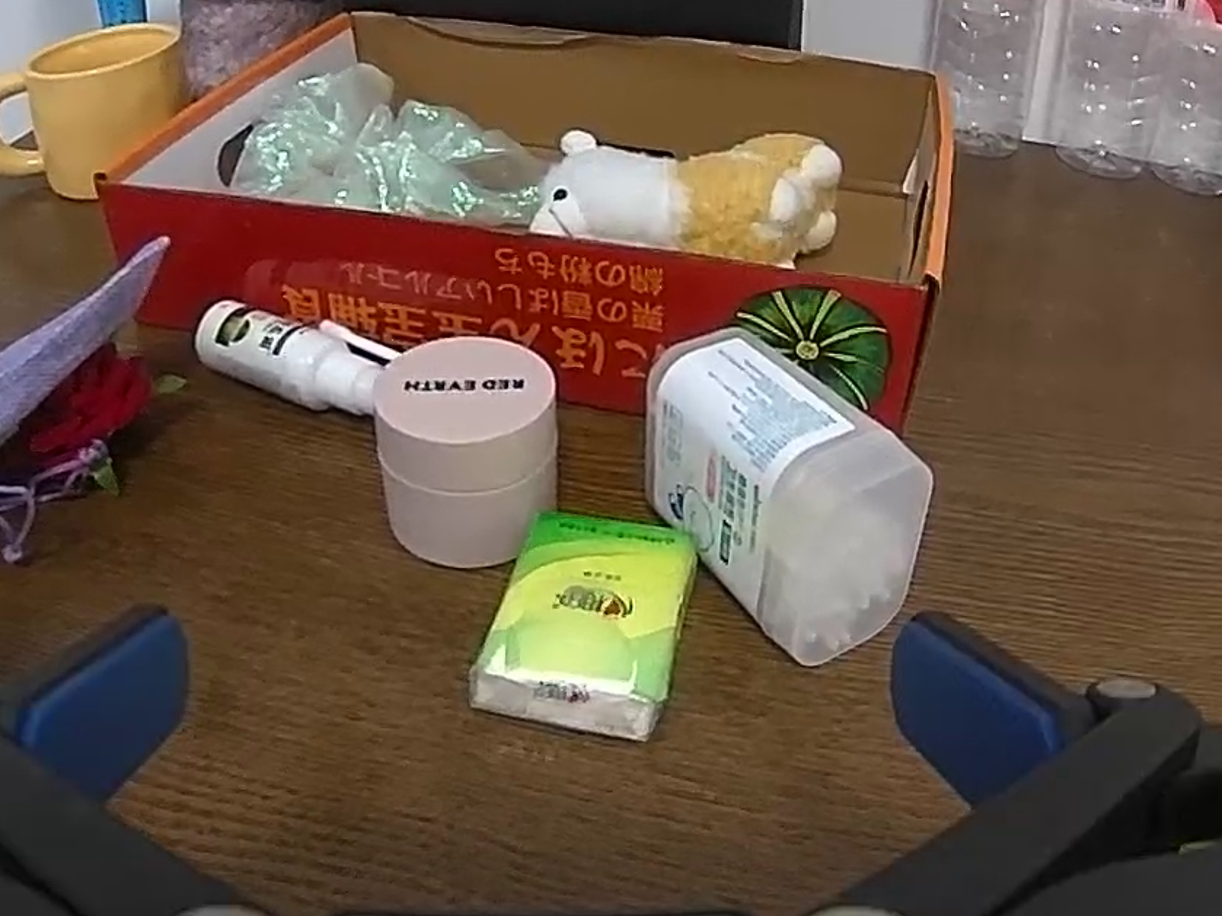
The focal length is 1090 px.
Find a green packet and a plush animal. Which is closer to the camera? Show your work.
Green packet: pixel (587, 622), depth ≈ 28.7 cm
Plush animal: pixel (758, 201), depth ≈ 42.8 cm
Depths: 28.7 < 42.8
Closer to the camera: green packet
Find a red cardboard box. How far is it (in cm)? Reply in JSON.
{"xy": [401, 280], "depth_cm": 39.7}
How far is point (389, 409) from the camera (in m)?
0.320
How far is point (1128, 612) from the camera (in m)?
0.305
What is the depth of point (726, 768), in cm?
27.0
